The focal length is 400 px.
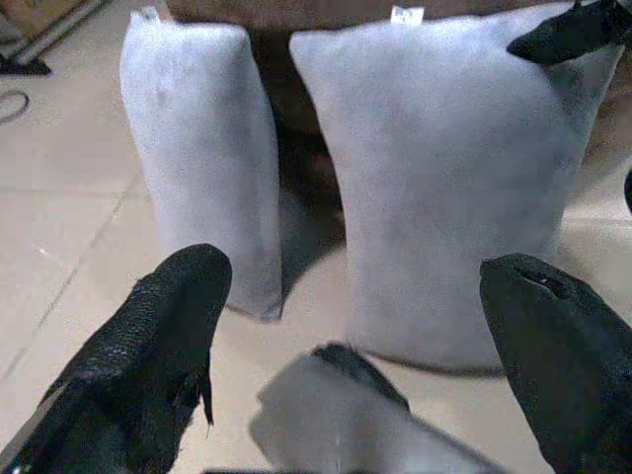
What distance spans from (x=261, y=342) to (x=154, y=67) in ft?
1.275

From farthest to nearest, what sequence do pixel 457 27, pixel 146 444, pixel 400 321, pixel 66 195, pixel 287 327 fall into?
pixel 66 195 → pixel 287 327 → pixel 400 321 → pixel 457 27 → pixel 146 444

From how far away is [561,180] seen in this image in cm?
33.4

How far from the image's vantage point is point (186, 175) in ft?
1.573

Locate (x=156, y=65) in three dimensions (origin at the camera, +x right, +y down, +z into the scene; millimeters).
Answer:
(-175, -182, 424)

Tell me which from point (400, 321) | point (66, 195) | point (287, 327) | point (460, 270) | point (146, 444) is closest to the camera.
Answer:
point (146, 444)

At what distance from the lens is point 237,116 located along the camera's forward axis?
1.419 feet

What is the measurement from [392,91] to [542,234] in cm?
18.8

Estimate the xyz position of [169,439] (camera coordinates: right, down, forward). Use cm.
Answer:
(-2.7, 3.6, 7.0)

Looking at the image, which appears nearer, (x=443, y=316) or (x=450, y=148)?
(x=450, y=148)

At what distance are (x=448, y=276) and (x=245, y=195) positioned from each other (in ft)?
0.836

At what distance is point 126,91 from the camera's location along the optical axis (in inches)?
18.53

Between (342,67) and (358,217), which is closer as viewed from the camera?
(342,67)

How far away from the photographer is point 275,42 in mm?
432

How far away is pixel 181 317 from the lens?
2.83 inches

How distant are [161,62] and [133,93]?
67 mm

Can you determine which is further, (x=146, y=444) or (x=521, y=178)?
(x=521, y=178)

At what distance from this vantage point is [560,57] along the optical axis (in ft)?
0.925

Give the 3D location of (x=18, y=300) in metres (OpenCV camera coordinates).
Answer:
(-0.575, 0.122, 0.757)

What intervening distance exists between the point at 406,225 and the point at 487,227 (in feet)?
0.234

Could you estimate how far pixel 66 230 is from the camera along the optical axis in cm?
84.1

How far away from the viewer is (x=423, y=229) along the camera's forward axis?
0.374 metres

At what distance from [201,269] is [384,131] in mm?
287
